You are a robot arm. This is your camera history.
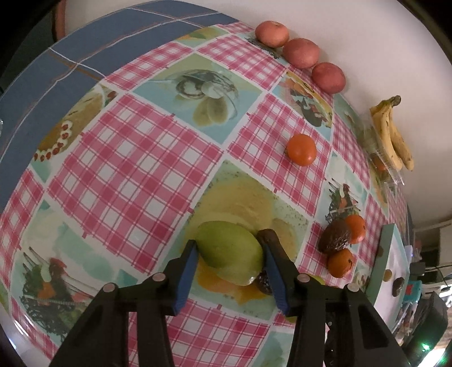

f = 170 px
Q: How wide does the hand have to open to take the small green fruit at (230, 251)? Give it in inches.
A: Around 1.4 in, I'd say.
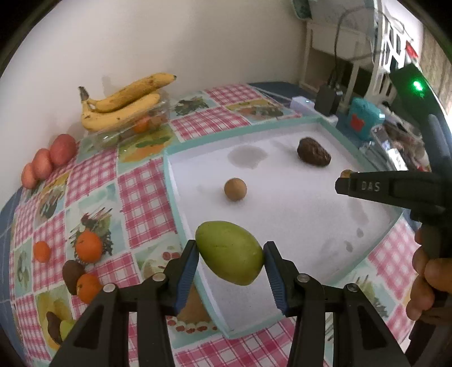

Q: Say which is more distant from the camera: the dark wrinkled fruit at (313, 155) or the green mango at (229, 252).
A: I'd go with the dark wrinkled fruit.
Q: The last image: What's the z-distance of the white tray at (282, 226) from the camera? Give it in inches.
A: It's roughly 7.2 in from the lens.
